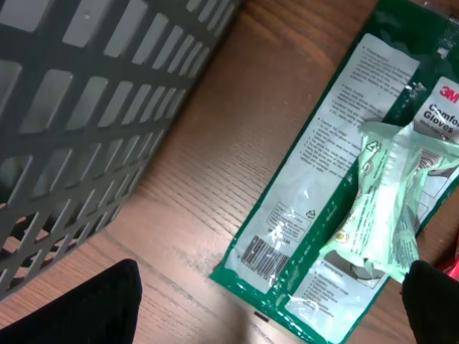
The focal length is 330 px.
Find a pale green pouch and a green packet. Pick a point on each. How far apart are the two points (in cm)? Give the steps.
Pale green pouch: pixel (372, 241), depth: about 24.5 cm
Green packet: pixel (431, 72), depth: about 26.0 cm
Gap across the image: about 14.1 cm
Depth gap = 26.0 - 24.5 = 1.5 cm
Total distance = sqrt(gap across the image^2 + depth gap^2) = sqrt(14.1^2 + 1.5^2) = 14.2 cm
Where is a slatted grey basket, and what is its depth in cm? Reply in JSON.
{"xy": [78, 55], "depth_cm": 11.5}
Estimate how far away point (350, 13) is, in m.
0.276
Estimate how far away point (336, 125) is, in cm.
27.3
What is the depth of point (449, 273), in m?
0.264
